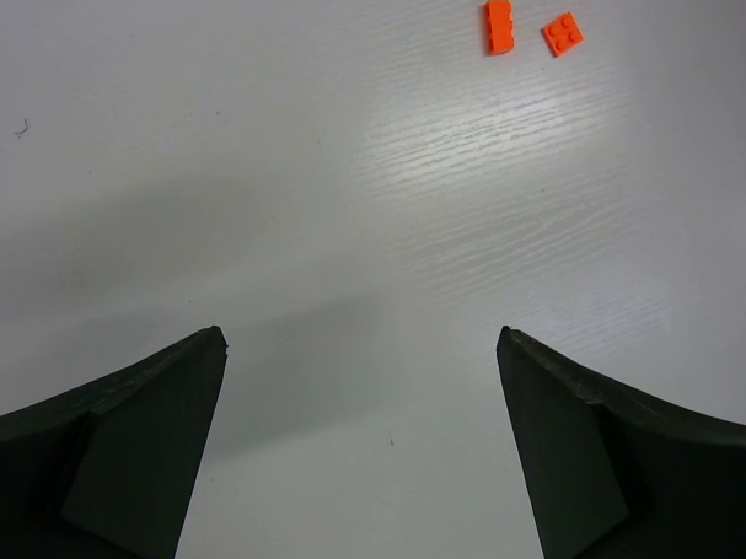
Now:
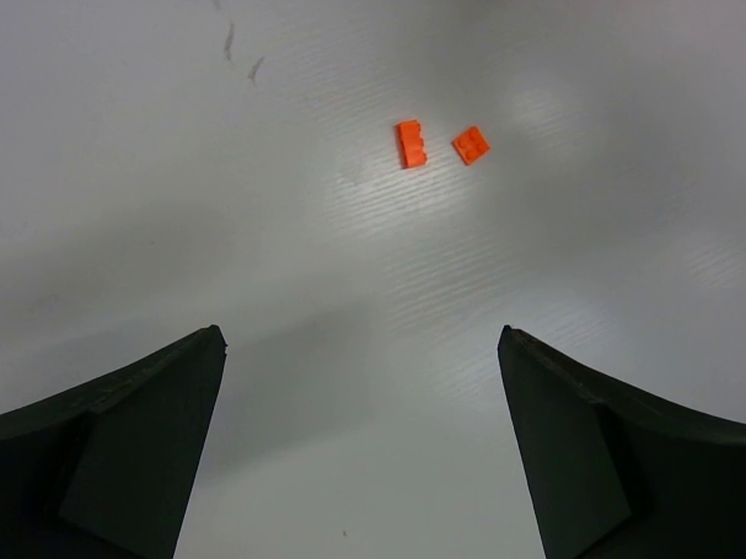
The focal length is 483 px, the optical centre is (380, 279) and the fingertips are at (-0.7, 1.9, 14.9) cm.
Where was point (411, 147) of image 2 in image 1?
[498, 30]
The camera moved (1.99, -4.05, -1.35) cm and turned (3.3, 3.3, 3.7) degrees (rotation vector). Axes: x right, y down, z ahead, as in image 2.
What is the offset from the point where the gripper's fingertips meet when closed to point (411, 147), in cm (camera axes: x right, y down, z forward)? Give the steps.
In image 1: (498, 30)
Lens distortion: small
Without the rotation = (498, 30) rotated by (-3.3, -3.3, -3.7) degrees = (451, 61)
Shift in y = 61 - 147 = -86 px
Pixels from centre = 61 - 279 = -218 px
Depth = (focal length * move down - pixels from centre * move ahead) / shift = (483 * (-4.05) - (-218) * (-1.35)) / (-86) = (-1956.15 - 294.3) / (-86) = -2250.45 / (-86) = 26.2 cm
Right of the camera = (x - centre x) * depth / focal length = (411 - 380) * 26.2 / 483 = 1.7 cm
Down from the camera = (y - centre y) * depth / focal length = (147 - 279) * 26.2 / 483 = -7.2 cm
From the fingertips = (right, down, depth) - fingertips = (1.7, -7.2, 26.2) - (-0.7, 1.9, 14.9) = (2.4, -9.1, 11.3) cm
Between the fingers? no
